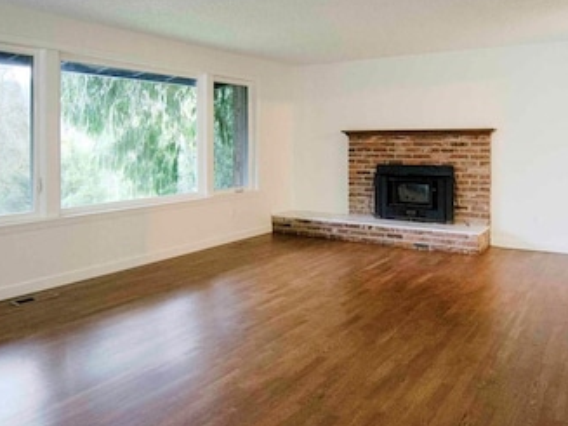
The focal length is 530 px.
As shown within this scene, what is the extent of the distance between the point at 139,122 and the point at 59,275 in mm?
1844

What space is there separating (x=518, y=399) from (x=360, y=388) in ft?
2.59

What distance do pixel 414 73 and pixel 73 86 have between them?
423 cm

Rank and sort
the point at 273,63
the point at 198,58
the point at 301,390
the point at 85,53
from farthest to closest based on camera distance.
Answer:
the point at 273,63, the point at 198,58, the point at 85,53, the point at 301,390

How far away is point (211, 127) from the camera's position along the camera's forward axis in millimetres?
6563

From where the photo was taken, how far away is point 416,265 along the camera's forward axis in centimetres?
553

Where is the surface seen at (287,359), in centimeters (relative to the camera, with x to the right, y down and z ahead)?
(3, 87, 319)

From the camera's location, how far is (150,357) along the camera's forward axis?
129 inches

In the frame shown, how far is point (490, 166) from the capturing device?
255 inches

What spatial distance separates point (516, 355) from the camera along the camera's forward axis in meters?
3.14

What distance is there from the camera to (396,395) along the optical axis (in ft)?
8.85

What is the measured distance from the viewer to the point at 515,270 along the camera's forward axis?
5.26 metres

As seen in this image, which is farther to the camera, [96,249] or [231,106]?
[231,106]

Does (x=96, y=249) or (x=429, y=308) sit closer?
(x=429, y=308)

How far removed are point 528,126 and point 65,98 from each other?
203 inches

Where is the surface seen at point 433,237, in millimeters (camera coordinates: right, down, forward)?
(1795, 286, 6227)

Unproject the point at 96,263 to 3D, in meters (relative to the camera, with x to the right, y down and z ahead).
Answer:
(-1.86, 0.49, 5.37)

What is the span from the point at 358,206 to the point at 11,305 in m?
4.62

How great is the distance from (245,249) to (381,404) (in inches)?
160

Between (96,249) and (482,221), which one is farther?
(482,221)

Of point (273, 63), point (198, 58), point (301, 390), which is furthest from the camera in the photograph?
point (273, 63)

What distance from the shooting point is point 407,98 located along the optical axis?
23.1ft

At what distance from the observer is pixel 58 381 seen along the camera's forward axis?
298 centimetres
